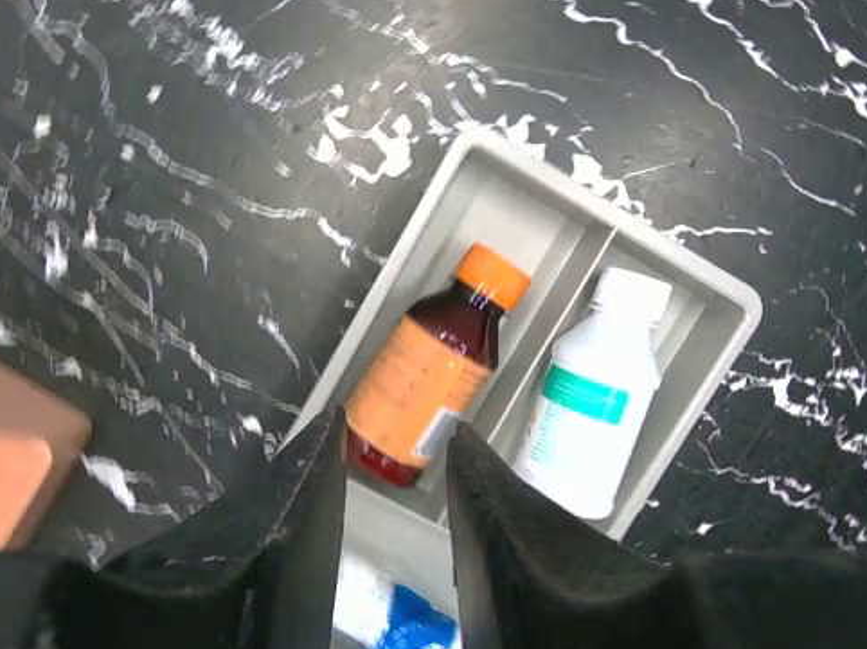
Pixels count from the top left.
Question: In this wrist-cam shot, is the orange cap located at column 484, row 268 right of the fingers? Return JSON.
Answer: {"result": true}

Question: Given the gripper's current pointing direction, how far ahead of the fingertips is the orange cap located at column 484, row 268 (cm)? Return JSON.
Answer: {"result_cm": 11.8}

